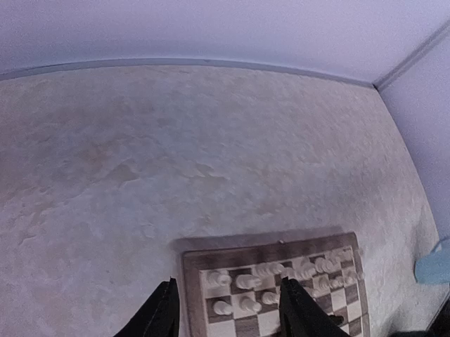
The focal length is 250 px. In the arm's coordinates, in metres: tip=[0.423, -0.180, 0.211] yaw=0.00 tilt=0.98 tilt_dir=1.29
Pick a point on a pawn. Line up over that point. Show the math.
Pawn: at (221, 307)
Where the gripper would land: (163, 286)
Gap right in the image ~ 0.061 m
Gap up in the image ~ -0.023 m
Image right, in the arm's axes = (cos(yaw), sin(yaw)) = (cos(0.00), sin(0.00)) = (1.000, 0.000)
Image up, in the arm's axes = (-sin(yaw), cos(yaw)) = (0.000, 1.000)
Move = gap right * image right + gap up * image up = 0.061 * (1.000, 0.000) + (-0.023) * (0.000, 1.000) = (0.061, -0.023) m
New position = tip + move = (0.423, -0.180) + (0.061, -0.023) = (0.484, -0.203) m
Distance to move = sqrt(0.061**2 + (-0.023)**2) = 0.065 m
Lined up already (within 0.02 m)? 0.065 >= 0.02, so no
